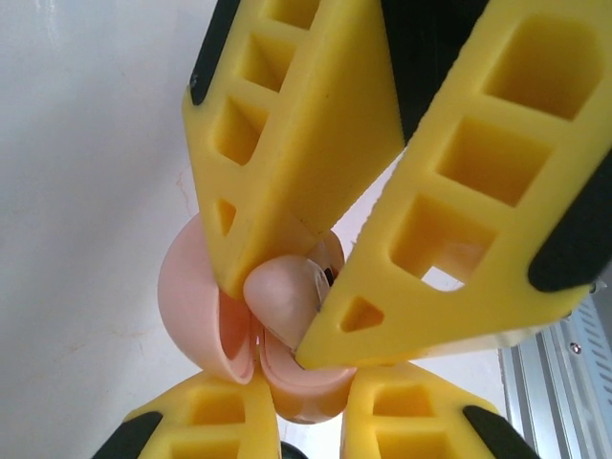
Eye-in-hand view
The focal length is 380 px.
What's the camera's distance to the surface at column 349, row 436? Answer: 5.5cm
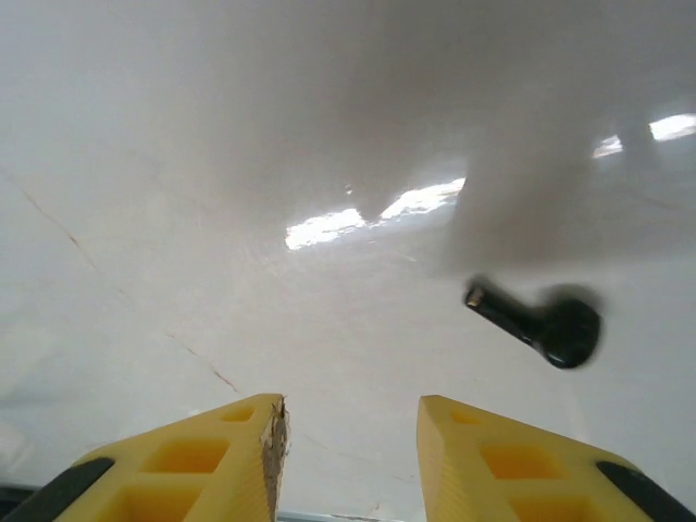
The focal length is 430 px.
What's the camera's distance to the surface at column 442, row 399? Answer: 8.6cm
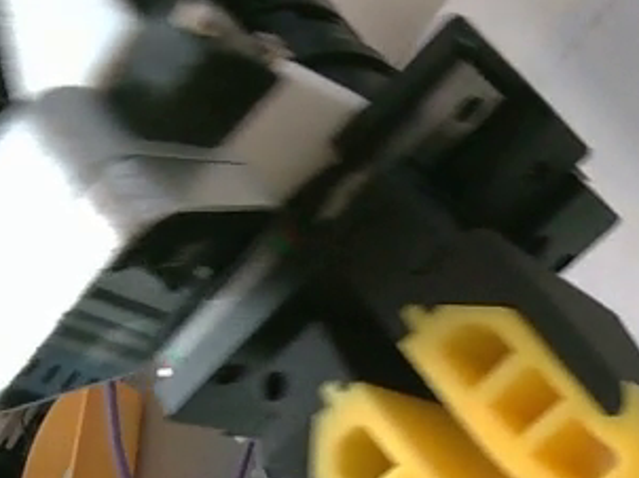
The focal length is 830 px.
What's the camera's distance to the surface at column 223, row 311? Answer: 16.8cm
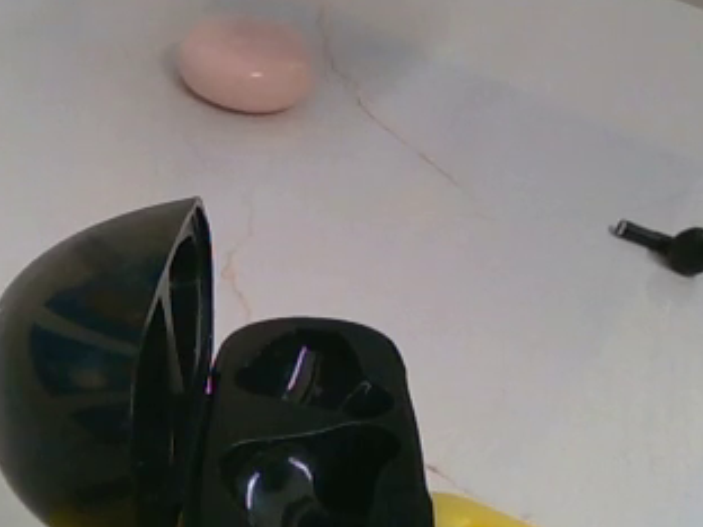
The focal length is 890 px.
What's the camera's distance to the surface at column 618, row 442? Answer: 23.4cm
